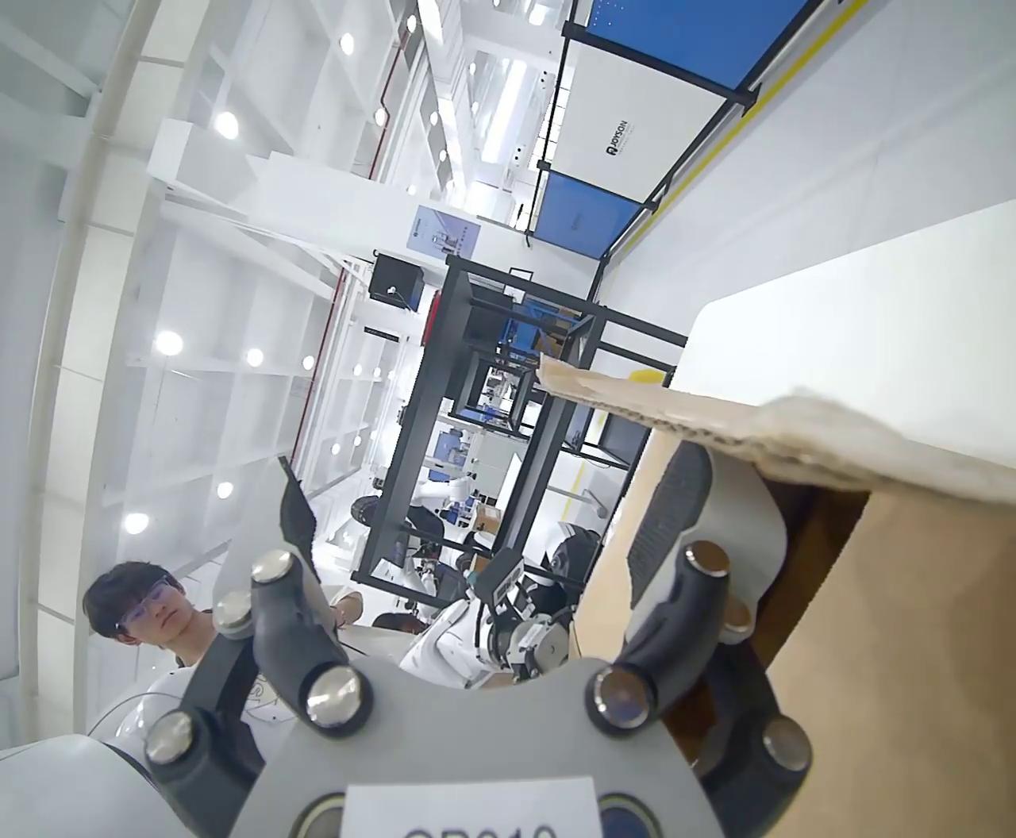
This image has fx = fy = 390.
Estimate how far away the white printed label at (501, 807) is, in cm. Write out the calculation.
Actual size ≈ 3.1 cm
Edge pixels: (344, 807), (598, 807)
Apparent size = 598 - 344 = 254 px
Depth = focal length · actual size / apparent size = 390 · 3.1 / 254 = 4.8 cm
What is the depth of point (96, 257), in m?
2.865
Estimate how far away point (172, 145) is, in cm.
271.6
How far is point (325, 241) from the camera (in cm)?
337.9
